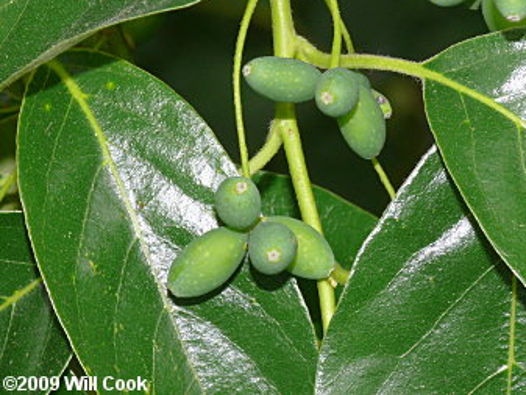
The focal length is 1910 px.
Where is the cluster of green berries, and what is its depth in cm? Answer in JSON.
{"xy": [248, 241], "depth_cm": 20.9}
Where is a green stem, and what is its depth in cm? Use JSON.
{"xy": [289, 108], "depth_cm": 21.6}
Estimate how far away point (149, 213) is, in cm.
21.6
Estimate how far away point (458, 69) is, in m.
0.219
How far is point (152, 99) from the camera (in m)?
0.220
